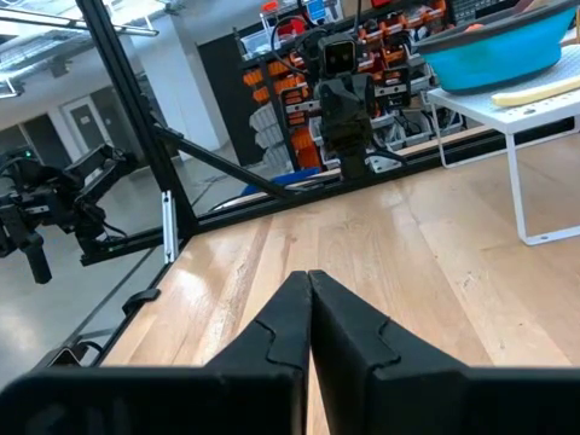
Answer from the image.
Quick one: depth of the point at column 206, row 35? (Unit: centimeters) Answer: Depth: 470.7 centimeters.
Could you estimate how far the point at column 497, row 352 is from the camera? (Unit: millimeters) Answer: Estimated at 308 millimeters.
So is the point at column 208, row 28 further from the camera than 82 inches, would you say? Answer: Yes.
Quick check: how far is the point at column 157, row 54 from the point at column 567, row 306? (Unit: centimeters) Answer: About 533.4 centimeters, straight-line.
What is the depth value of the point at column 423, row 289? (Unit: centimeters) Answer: About 41.0 centimeters from the camera.
